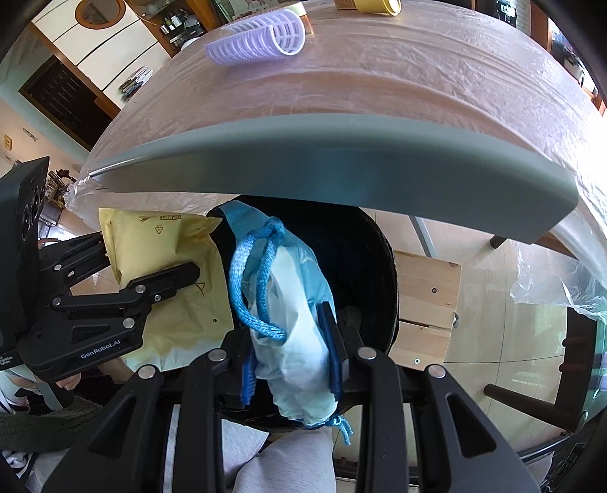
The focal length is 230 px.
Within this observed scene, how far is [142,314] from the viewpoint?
0.367 ft

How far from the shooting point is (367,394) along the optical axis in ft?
0.202

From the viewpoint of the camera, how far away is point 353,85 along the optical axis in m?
0.088

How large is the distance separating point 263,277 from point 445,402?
7.9 centimetres

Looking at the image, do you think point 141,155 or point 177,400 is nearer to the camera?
point 177,400

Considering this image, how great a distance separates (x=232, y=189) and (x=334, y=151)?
2.39 inches

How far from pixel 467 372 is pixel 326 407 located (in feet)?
2.925

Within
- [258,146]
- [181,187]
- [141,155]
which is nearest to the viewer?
[258,146]

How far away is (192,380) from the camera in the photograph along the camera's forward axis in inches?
2.43

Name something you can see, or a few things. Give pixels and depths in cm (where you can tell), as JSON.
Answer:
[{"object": "black-lined bin", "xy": [360, 257]}, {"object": "blue drawstring bag", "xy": [292, 303], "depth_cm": 8.6}, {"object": "desk", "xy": [379, 83], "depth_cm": 8.4}]

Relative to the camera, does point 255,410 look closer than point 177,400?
No

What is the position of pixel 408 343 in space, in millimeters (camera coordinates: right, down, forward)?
(198, 151, 345)

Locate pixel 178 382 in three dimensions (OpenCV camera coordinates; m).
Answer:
(-0.039, 0.044, 0.065)

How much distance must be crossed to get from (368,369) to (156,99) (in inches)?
11.75

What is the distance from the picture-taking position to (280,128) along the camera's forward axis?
2.54 inches

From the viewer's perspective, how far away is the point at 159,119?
0.148 m

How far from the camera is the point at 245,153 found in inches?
2.97

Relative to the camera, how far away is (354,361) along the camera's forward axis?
0.246 ft
